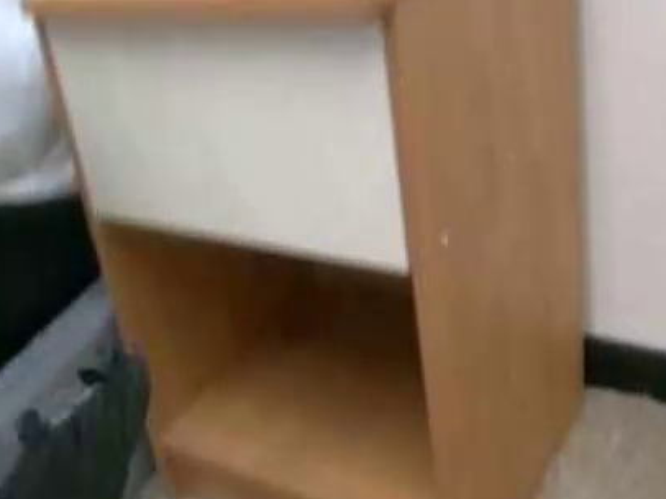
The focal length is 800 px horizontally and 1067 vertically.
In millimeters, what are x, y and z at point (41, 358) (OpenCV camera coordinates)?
(-296, 86, 844)

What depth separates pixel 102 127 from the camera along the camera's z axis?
30.34 inches

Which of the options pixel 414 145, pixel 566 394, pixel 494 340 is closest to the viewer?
pixel 414 145

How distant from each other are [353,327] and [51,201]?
1.182 ft

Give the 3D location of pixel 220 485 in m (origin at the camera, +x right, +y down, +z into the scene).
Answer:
(-0.124, 0.198, 0.885)

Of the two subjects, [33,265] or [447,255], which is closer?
[447,255]

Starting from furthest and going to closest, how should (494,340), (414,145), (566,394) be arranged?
1. (566,394)
2. (494,340)
3. (414,145)

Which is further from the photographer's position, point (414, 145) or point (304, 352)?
point (304, 352)

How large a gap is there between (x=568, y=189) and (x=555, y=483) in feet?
0.775

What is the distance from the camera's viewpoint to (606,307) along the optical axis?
0.894 metres

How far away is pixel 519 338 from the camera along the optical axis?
2.499 feet

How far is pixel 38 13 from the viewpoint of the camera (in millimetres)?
752

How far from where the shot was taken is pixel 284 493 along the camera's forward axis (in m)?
0.819

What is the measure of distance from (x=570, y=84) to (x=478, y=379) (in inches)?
10.34

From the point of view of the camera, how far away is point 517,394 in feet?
2.516

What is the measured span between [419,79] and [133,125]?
28.7 centimetres

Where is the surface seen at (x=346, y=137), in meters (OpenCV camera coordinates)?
(0.012, -0.061, 0.603)

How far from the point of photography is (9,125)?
823mm

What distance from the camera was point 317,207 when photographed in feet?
2.113

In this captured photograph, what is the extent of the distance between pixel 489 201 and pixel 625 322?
0.296 metres

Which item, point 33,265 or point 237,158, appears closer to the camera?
point 237,158

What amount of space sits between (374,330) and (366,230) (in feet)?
1.223

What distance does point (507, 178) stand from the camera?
714 mm
